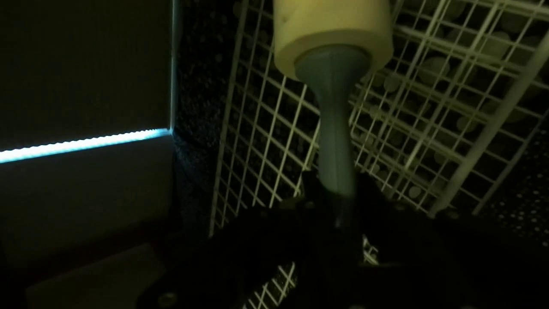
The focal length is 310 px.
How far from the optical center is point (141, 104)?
3.680 ft

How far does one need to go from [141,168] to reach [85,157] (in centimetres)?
19.9

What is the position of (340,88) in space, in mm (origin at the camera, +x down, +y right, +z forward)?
(-35, 33, 164)

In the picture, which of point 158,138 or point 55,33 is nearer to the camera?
point 55,33

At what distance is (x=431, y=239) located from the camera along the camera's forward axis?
9.7 centimetres

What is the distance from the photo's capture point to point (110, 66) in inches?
40.14

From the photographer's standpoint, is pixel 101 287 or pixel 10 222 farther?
pixel 101 287

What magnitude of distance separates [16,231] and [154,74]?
0.684m

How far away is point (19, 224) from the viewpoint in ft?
3.376

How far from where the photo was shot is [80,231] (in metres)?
1.173

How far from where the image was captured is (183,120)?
1.141 metres

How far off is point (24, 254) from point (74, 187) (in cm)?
28.1

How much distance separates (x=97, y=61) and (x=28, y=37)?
0.567 ft

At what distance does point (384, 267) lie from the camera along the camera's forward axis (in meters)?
0.095

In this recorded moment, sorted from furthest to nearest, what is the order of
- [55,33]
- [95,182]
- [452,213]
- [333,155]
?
[95,182] > [55,33] > [333,155] > [452,213]

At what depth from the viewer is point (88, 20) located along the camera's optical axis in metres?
0.935

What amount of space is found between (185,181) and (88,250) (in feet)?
1.559

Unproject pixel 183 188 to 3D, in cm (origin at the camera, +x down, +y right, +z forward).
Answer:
(12.7, -36.3, 122.7)

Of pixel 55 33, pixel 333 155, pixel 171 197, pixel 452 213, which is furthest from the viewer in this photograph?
pixel 171 197

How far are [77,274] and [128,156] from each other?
52.6cm

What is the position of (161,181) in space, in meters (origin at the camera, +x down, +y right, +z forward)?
(0.107, -0.475, 1.301)

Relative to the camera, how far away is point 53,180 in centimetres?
103.7

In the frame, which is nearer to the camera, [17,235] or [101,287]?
[17,235]
